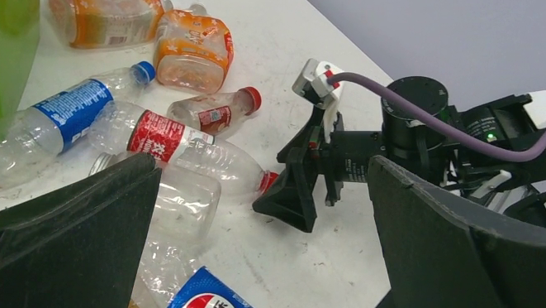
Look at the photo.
gripper has to go left to reach the bottle at 13,146? True or false? -> True.
Robot, how far forward along the gripper's axis is the bottle at 13,146 from your fingertips (millimetres)? Number only. -> 113
Figure out the distance from the fingertips to the blue cap. Answer in millimetres. Number only. -> 397
